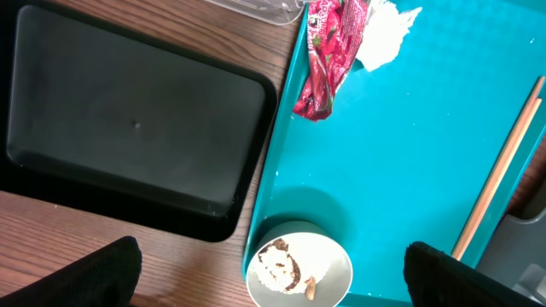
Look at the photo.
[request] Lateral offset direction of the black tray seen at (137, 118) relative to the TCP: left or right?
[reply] Left.
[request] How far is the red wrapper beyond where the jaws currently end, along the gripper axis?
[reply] About 8.4 inches.
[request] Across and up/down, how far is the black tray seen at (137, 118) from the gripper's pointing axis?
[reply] Left 5.7 inches, then down 0.9 inches.
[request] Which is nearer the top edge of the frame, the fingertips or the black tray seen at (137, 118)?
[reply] The black tray seen at (137, 118).
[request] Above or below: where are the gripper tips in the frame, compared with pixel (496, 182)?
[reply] Below.
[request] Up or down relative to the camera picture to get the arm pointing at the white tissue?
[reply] Up.
